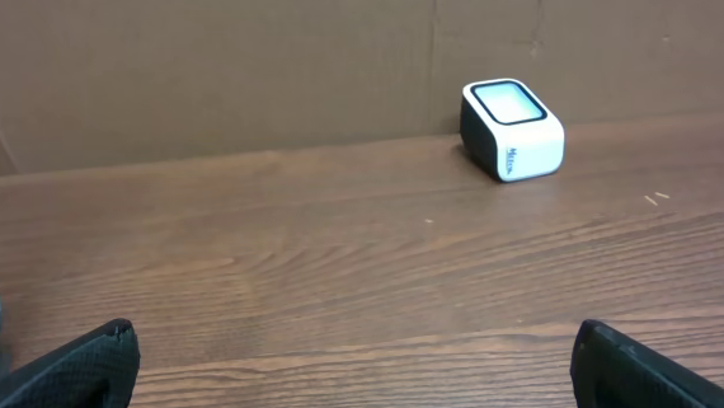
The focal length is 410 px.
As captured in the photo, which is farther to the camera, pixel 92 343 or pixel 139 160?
pixel 139 160

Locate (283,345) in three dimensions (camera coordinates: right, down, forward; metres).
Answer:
(-0.058, 0.104, 0.305)

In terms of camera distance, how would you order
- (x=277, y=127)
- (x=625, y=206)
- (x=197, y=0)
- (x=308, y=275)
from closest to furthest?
(x=308, y=275) < (x=625, y=206) < (x=197, y=0) < (x=277, y=127)

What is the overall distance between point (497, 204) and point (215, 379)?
32.7 centimetres

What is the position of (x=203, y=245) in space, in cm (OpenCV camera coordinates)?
(-16.2, 4.3, 41.8)

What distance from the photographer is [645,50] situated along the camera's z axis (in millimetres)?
603

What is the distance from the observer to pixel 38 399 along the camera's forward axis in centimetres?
6.5

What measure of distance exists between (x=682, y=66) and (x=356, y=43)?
0.487 m

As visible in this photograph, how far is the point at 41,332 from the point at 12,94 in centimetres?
43.5

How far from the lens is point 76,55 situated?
0.550 m

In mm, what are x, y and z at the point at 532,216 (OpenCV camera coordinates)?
(176, 13, 432)

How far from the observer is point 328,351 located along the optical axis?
0.299m

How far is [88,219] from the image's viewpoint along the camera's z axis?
476 millimetres

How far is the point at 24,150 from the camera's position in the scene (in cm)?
61.3

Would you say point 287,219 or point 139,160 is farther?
point 139,160

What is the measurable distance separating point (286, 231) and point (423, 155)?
9.36 inches

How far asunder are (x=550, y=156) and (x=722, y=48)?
36.6 centimetres

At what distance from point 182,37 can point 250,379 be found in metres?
0.469

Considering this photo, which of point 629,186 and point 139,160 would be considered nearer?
point 629,186

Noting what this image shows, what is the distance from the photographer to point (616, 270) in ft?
1.176

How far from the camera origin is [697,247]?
378 millimetres

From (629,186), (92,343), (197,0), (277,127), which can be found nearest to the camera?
(92,343)

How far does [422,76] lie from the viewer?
59.9cm
